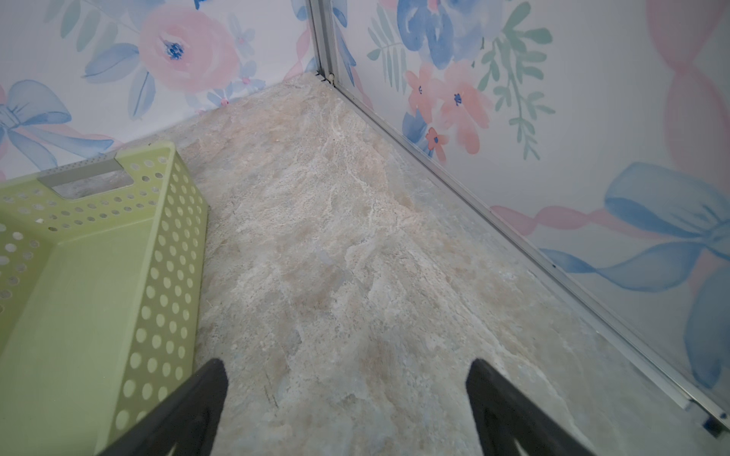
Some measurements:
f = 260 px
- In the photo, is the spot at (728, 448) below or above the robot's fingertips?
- Below
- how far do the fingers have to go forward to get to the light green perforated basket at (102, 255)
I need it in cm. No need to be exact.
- Around 19 cm
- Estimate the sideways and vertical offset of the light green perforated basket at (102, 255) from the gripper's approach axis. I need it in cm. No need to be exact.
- Left: 29 cm / down: 8 cm
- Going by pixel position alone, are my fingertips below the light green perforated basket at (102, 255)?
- Yes
